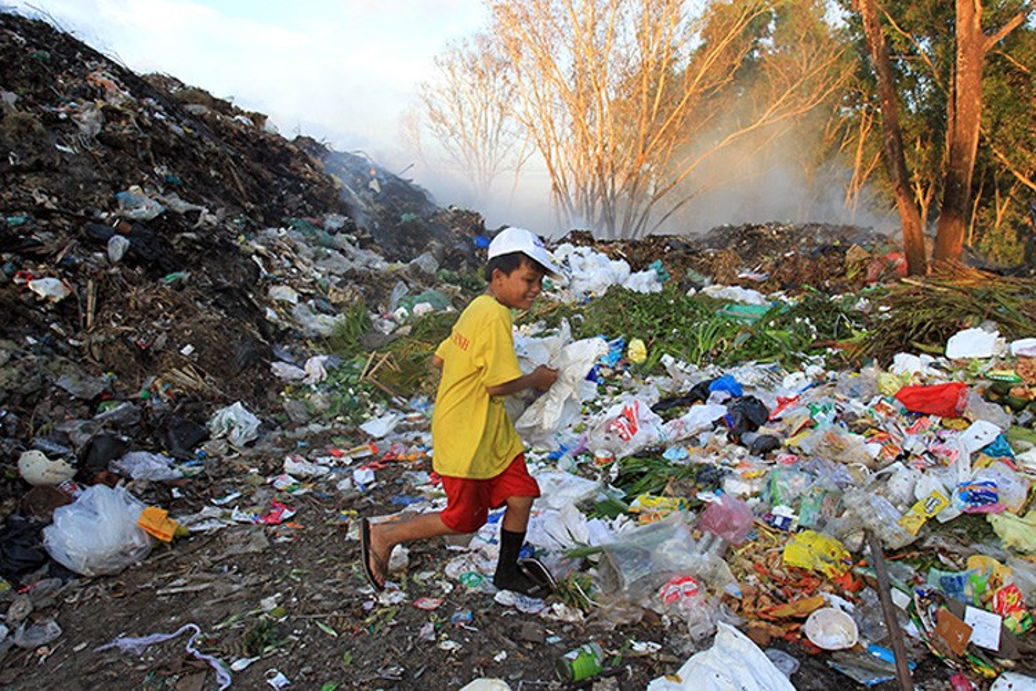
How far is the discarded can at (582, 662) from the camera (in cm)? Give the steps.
Edge pixels: (562, 673), (603, 653)
Physical size ~ 14.7 cm
Size in the image = sqrt((603 - 562)**2 + (673 - 653)**2) = 46 px
Focal length ~ 650 px
Depth = focal length * physical size / size in the image = 650 * 14.7 / 46 = 207.7 cm
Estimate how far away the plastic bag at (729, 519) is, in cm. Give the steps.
Edge pixels: (704, 506), (751, 530)
Physical size ~ 23.2 cm
Size in the image = sqrt((751 - 704)**2 + (530 - 506)**2) = 53 px
Depth = focal length * physical size / size in the image = 650 * 23.2 / 53 = 284.5 cm
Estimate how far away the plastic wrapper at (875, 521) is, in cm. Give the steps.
Edge pixels: (851, 488), (908, 545)
Physical size ~ 34.8 cm
Size in the image = sqrt((908 - 851)**2 + (545 - 488)**2) = 81 px
Depth = focal length * physical size / size in the image = 650 * 34.8 / 81 = 279.3 cm
